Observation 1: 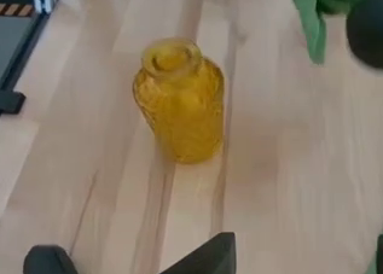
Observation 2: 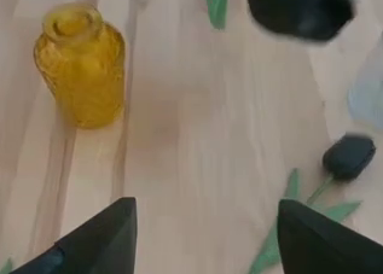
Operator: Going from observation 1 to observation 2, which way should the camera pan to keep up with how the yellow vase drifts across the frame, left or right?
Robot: left
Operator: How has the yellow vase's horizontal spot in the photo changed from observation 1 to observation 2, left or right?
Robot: left
